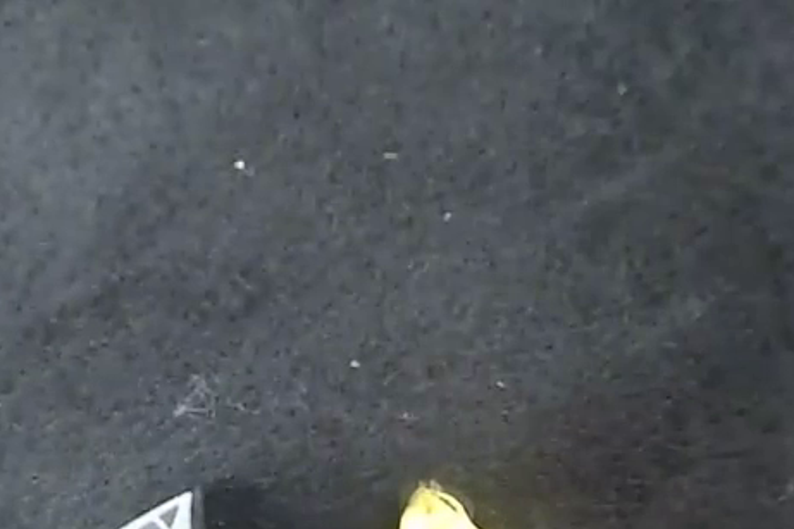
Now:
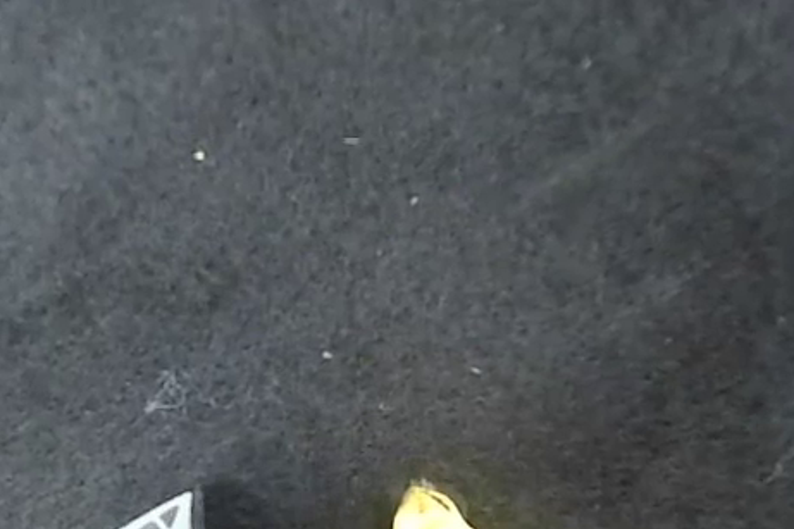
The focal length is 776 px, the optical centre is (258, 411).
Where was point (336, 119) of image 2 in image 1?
[376, 134]
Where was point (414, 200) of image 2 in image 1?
[447, 216]
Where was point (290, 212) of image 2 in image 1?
[325, 223]
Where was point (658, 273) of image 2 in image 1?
[683, 295]
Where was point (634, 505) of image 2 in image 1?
[649, 520]
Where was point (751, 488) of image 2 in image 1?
[762, 506]
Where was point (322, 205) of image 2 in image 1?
[358, 218]
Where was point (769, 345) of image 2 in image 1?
[785, 368]
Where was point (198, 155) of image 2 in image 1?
[239, 165]
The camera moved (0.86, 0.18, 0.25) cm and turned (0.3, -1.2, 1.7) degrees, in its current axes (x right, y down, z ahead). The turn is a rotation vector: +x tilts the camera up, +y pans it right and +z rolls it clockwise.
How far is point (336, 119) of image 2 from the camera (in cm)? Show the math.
Same point in image 1: (376, 134)
Lens distortion: small
Corrected for the turn = (376, 134) rotated by (-0.3, 1.2, -1.7) degrees = (384, 134)
Shift in x = 384 − 336 = 48 px
Pixels from centre = 384 − 258 = 126 px
Depth = (focal length × move right − pixels from centre × move ahead) ÷ shift = (776 × 0.86 − 126 × 0.25) ÷ 48 = (667.36 − 31.5) ÷ 48 = 635.86 ÷ 48 = 13.2 cm
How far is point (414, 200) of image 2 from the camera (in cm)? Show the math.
Same point in image 1: (447, 216)
Lens distortion: small
Corrected for the turn = (447, 216) rotated by (-0.3, 1.2, -1.7) degrees = (458, 214)
Shift in x = 458 − 414 = 44 px
Pixels from centre = 458 − 258 = 200 px
Depth = (focal length × move right − pixels from centre × move ahead) ÷ shift = (776 × 0.86 − 200 × 0.25) ÷ 44 = (667.36 − 50) ÷ 44 = 617.36 ÷ 44 = 14.0 cm
